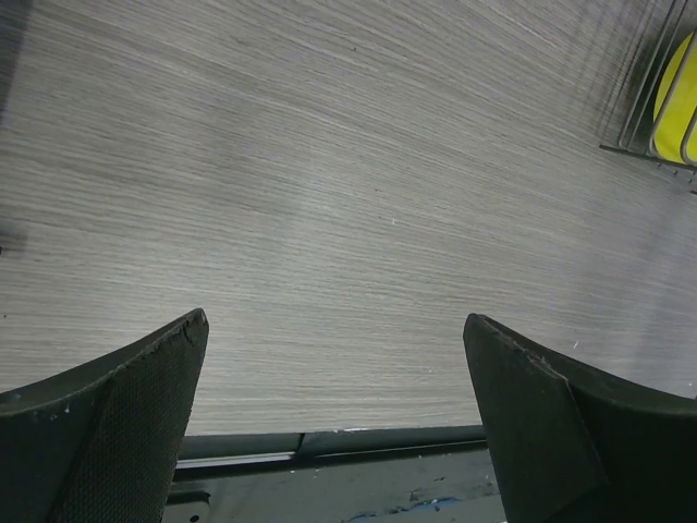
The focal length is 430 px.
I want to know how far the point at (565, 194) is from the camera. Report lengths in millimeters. 374 millimeters
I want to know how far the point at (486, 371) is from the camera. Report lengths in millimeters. 125 millimeters
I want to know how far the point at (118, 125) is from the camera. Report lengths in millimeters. 214 millimeters
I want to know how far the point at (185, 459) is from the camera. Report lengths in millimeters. 298 millimeters
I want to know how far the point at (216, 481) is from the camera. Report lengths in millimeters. 308 millimeters
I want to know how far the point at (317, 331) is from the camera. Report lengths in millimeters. 305 millimeters
